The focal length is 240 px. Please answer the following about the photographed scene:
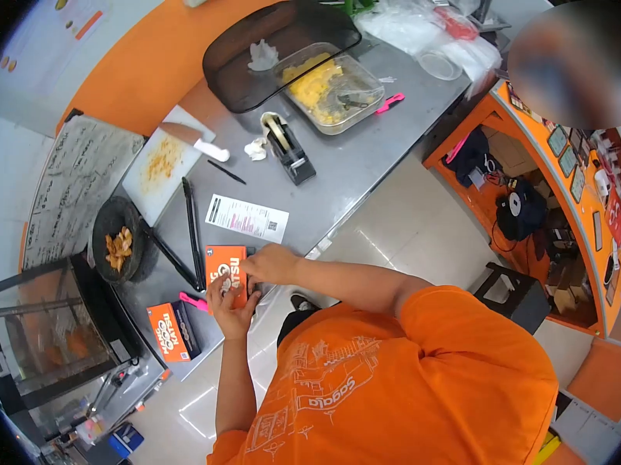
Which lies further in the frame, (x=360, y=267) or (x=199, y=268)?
(x=199, y=268)

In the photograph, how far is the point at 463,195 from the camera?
117.9 centimetres

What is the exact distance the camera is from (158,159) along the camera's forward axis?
2.028 feet

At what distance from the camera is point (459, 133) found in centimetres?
87.6

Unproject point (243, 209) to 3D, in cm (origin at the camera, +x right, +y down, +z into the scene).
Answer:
(-17.1, -5.8, 59.0)

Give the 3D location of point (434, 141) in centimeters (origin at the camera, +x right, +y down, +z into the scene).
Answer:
(82.2, -61.2, 134.5)

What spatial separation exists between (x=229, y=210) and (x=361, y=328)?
0.426 meters

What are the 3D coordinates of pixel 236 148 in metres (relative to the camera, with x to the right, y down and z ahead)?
(-0.208, -0.236, 0.616)

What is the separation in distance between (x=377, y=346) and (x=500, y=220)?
1.320 metres

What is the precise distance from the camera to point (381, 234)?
1354 mm

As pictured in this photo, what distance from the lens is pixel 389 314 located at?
1.324ft

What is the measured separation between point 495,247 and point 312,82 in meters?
1.366

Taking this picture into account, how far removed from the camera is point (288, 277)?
1.568 feet

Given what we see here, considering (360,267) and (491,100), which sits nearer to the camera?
(360,267)

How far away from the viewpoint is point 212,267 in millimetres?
532

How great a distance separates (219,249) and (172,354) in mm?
350

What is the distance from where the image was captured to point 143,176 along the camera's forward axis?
2.028 ft

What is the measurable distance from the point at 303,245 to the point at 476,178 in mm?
1163

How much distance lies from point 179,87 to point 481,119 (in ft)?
3.759

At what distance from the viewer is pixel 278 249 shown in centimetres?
49.1
